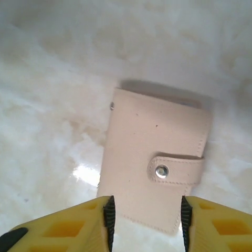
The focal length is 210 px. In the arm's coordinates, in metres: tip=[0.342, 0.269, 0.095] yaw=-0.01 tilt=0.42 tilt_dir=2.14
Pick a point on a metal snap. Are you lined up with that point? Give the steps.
Metal snap: at (162, 171)
Going straight down, the gripper lands at: (168, 165)
Gap right in the image ~ -0.005 m
Gap up in the image ~ -0.006 m
Image right, in the arm's axes = (cos(yaw), sin(yaw)) = (cos(-0.01), sin(-0.01)) = (1.000, -0.010)
Image up, in the arm's axes = (-sin(yaw), cos(yaw)) = (0.010, 1.000)
Move = gap right * image right + gap up * image up = -0.005 * (1.000, -0.010) + (-0.006) * (0.010, 1.000) = (-0.005, -0.006) m
Target = tip + move = (0.342, 0.269) + (-0.005, -0.006) = (0.337, 0.263) m
Distance to move = sqrt((-0.005)**2 + (-0.006)**2) = 0.008 m
Lined up (within 0.02 m)? 0.008 < 0.02, so yes
